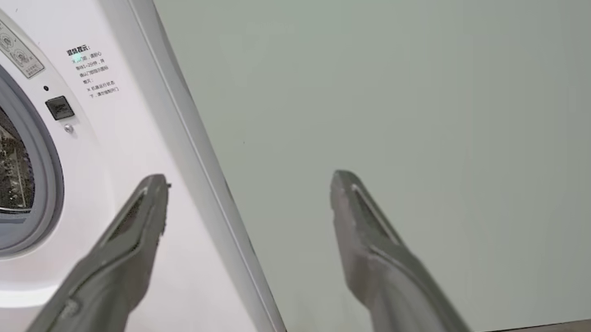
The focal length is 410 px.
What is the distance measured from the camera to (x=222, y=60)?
0.323 meters

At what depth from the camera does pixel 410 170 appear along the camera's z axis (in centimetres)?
38.9

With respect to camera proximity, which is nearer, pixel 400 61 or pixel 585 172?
pixel 400 61

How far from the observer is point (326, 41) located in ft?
1.037

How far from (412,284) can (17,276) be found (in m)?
0.613

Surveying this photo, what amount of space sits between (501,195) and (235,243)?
274 millimetres

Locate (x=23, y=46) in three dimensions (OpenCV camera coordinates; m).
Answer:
(-0.247, -0.107, 0.326)

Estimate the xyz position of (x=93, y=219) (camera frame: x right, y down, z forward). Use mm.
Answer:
(-234, 63, 447)

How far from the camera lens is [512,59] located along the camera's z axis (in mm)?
328

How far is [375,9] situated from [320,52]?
5.2 cm

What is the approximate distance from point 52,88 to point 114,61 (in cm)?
8.7

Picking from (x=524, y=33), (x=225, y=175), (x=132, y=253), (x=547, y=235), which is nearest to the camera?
(x=132, y=253)

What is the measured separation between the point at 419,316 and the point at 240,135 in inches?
12.12

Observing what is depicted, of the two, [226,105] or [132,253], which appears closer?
[132,253]

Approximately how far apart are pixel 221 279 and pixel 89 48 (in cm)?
29.3

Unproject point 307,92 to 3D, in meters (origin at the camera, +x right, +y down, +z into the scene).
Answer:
(0.010, -0.063, 0.342)

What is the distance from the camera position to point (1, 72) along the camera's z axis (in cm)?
34.7

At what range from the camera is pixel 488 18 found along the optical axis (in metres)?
0.309

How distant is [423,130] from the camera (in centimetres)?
36.4

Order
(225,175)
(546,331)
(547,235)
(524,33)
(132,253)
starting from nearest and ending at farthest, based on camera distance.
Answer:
(132,253)
(524,33)
(225,175)
(547,235)
(546,331)

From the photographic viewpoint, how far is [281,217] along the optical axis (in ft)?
1.389

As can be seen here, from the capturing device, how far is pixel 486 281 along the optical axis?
47.6cm

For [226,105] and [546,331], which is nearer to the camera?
[226,105]
